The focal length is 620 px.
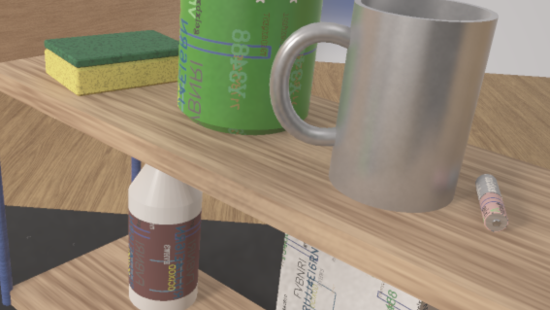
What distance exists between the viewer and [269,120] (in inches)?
14.72

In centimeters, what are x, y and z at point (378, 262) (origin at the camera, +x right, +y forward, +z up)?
(4.5, 27.6, -4.8)

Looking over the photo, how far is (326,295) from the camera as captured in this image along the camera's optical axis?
0.377m

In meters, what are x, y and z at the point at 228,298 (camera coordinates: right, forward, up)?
(-0.043, 0.571, -0.134)

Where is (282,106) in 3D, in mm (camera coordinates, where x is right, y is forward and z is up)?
(4, 319, 25)

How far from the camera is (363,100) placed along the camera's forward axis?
0.974ft

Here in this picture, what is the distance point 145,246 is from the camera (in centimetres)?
51.3

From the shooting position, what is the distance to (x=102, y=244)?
2.154ft

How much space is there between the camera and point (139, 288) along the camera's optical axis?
0.533 metres

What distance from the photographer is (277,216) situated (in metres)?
0.307

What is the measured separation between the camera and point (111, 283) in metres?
0.572

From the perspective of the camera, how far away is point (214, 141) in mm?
367
